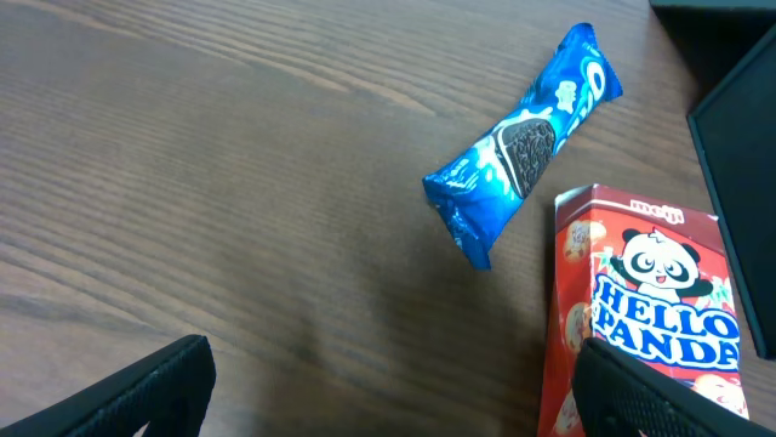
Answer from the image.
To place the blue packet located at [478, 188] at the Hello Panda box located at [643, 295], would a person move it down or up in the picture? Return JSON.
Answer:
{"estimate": "down"}
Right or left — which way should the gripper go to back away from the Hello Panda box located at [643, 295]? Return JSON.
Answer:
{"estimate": "left"}
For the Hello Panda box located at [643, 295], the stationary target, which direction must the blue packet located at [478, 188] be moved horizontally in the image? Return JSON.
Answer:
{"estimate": "right"}
